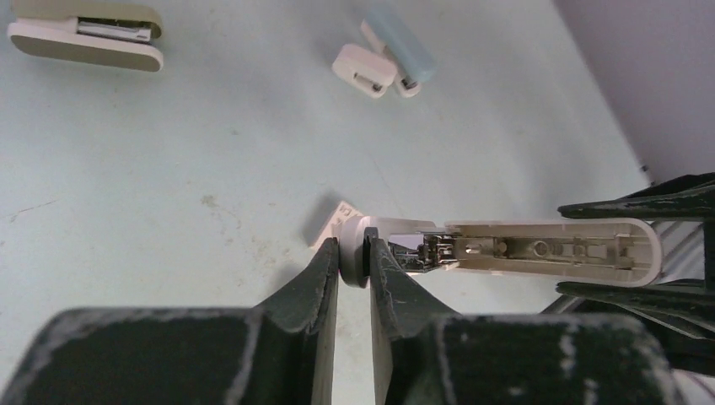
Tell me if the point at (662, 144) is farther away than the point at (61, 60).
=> Yes
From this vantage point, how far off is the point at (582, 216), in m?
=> 0.160 m
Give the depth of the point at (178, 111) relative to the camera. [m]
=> 0.331 m
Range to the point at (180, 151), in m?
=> 0.325 m
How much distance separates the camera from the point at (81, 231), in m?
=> 0.284 m
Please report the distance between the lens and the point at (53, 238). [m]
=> 0.276 m
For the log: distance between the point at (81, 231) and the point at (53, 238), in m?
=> 0.018 m
